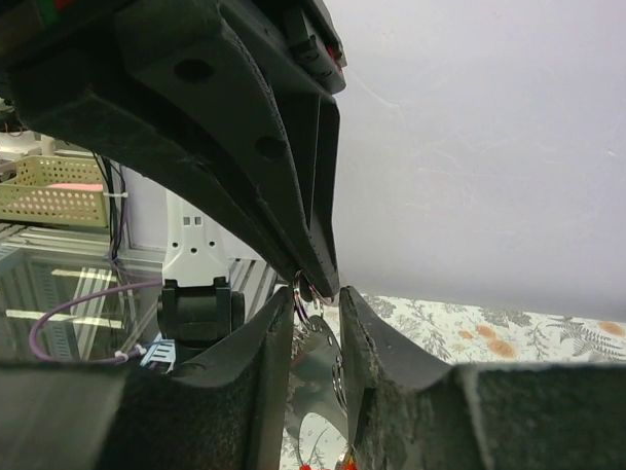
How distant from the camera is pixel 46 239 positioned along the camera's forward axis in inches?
30.68

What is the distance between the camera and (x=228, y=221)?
0.433ft

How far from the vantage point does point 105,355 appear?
0.52 metres

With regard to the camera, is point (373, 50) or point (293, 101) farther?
point (373, 50)

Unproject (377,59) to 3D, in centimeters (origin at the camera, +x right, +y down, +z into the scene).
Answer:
(9.9, -26.9, 61.7)

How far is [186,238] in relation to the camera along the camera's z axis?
1.266 feet

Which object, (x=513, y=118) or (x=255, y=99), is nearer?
(x=255, y=99)

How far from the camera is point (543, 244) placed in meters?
0.71

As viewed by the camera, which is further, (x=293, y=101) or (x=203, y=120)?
(x=293, y=101)

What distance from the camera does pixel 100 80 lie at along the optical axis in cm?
8.4

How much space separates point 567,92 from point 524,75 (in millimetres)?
73

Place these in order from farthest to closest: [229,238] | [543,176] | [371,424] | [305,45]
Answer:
[229,238] > [543,176] > [305,45] > [371,424]

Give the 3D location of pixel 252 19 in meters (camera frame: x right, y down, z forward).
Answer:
(-0.014, -0.049, 0.093)

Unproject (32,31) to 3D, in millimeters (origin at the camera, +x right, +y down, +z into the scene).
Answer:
(-57, -41, 82)

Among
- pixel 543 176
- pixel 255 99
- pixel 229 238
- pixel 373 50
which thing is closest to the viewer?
pixel 255 99

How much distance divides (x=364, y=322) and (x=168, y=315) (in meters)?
0.33

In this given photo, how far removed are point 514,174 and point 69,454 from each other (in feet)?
2.43

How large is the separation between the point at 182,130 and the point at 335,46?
0.229 ft

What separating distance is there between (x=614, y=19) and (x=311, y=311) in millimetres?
683

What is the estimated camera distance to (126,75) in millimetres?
91

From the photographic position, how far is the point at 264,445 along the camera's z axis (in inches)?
3.05

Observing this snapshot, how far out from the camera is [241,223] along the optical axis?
0.13m

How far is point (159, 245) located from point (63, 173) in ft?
1.45
